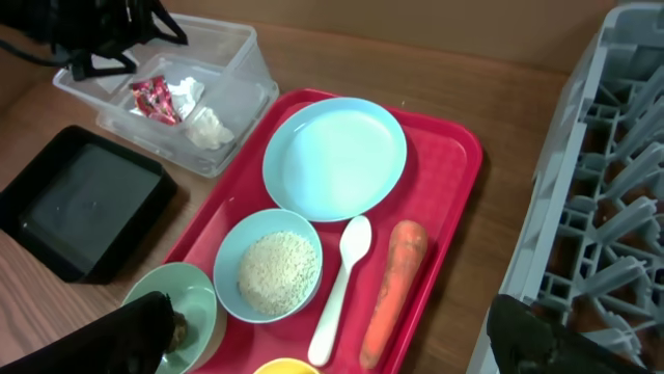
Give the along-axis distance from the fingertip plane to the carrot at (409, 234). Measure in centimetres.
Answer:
About 21.3 cm
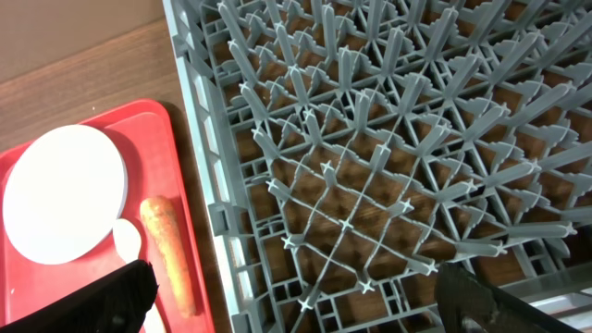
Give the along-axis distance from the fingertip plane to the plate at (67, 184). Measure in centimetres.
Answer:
About 29.1 cm
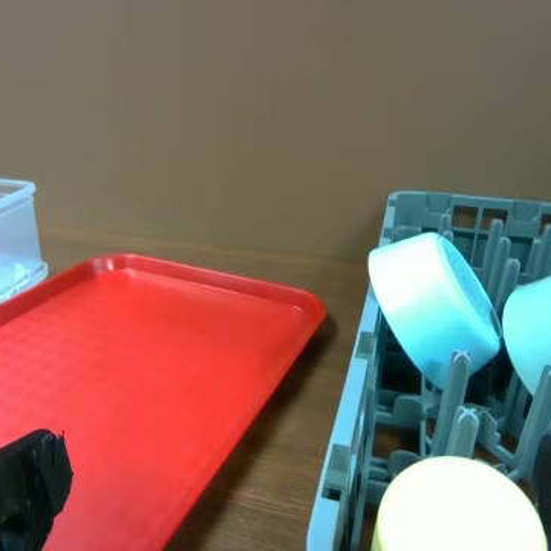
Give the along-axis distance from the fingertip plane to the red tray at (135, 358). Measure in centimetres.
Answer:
About 29.0 cm
